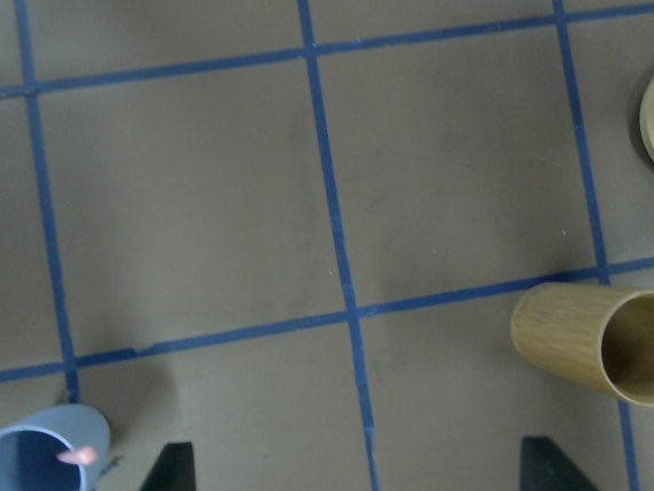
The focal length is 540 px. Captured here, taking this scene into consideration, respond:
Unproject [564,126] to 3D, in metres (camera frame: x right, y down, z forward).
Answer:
(0.218, -0.109, 0.499)

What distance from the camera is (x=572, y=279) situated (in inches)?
19.55

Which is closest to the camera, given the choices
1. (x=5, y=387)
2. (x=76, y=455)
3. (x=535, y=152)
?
(x=76, y=455)

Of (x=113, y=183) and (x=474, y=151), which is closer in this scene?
(x=113, y=183)

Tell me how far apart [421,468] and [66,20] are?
49.9cm

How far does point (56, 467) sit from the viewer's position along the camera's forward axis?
17.01 inches

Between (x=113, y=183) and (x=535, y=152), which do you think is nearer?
(x=113, y=183)

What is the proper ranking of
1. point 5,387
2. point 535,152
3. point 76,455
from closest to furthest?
point 76,455 → point 5,387 → point 535,152

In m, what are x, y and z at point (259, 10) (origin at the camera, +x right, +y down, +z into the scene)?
(-0.059, -0.206, 0.474)

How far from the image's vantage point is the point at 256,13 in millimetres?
473

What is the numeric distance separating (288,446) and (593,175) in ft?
1.215

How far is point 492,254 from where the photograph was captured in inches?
19.24

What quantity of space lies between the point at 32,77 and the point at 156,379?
0.278 m

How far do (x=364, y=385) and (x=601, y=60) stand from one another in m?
0.371

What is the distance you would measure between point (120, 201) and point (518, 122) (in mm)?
361

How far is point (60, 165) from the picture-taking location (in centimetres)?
45.2

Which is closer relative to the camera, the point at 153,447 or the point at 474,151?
the point at 153,447

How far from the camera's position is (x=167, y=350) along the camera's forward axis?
0.456 m

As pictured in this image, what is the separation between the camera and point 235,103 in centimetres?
46.8

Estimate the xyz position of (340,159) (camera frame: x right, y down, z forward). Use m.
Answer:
(0.012, -0.076, 0.476)

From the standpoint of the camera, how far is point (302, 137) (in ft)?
1.553

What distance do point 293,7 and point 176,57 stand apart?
0.111 metres

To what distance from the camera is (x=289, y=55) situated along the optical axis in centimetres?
47.5
